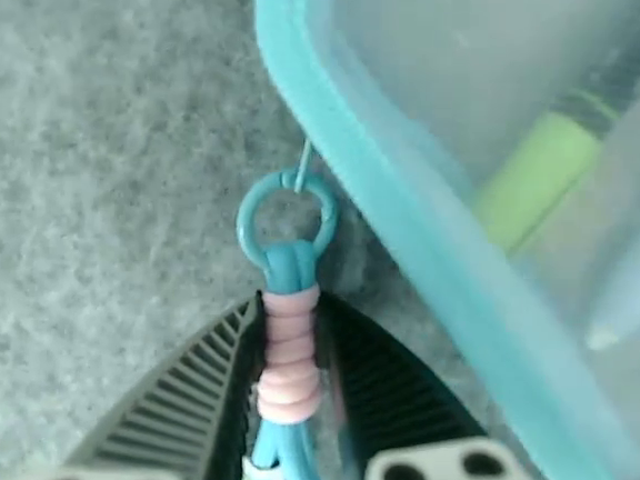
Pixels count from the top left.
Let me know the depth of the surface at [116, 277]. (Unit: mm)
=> 132 mm.
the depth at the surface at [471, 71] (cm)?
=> 10.3 cm.
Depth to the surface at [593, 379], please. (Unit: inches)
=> 4.6 in.
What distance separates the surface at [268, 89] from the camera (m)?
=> 0.110 m.
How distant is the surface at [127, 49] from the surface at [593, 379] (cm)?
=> 13.1 cm.
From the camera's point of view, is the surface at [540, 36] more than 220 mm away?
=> No.
